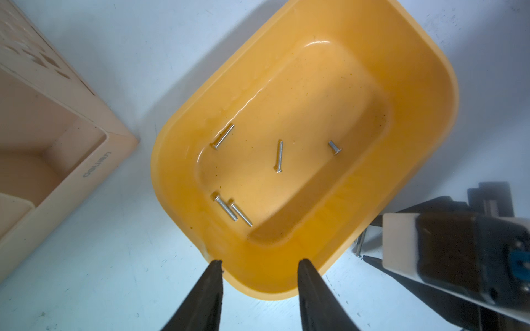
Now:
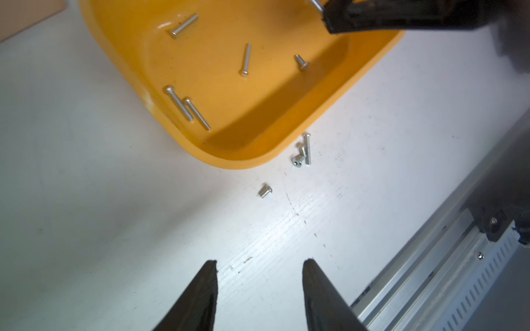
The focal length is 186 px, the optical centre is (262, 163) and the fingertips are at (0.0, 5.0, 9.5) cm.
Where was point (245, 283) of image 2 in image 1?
out of view
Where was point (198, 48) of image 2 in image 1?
[236, 154]
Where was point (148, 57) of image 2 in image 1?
[198, 171]
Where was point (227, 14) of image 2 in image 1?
[259, 116]
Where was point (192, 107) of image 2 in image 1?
[235, 208]
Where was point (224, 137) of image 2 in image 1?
[264, 229]
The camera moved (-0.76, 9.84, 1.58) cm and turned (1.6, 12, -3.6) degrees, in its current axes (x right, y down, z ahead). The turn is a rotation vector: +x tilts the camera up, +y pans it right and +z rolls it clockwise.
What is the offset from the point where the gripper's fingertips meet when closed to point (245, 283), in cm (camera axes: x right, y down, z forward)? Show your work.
Same point in image 1: out of view, so can't triangulate
Estimated depth ≈ 18.5 cm
Right of the camera ≈ -1.7 cm
Down from the camera ≈ 11.2 cm
From the fingertips = (right, down, depth) - fingertips = (-1.7, 11.2, 18.5) - (0.0, 5.0, 9.5) = (-1.7, 6.2, 9.0) cm
Between the fingers? no
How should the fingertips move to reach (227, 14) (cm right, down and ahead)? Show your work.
Same point in image 1: (259, 116)
Lens distortion: small
Corrected for the turn = (259, 116) rotated by (-1.6, -12, 3.6) degrees = (222, 119)
Shift in y = 119 - 14 = 105 px
Pixels from centre = 119 - 163 = -44 px
Depth = (focal length * move down - pixels from centre * move ahead) / shift = (186 * 9.84 - (-44) * 1.58) / 105 = (1830.24 - (-69.52)) / 105 = 1899.76 / 105 = 18.1 cm
Right of the camera ≈ -3.4 cm
Down from the camera ≈ -13.6 cm
From the fingertips = (right, down, depth) - fingertips = (-3.4, -13.6, 18.1) - (0.0, 5.0, 9.5) = (-3.4, -18.6, 8.6) cm
Between the fingers? no
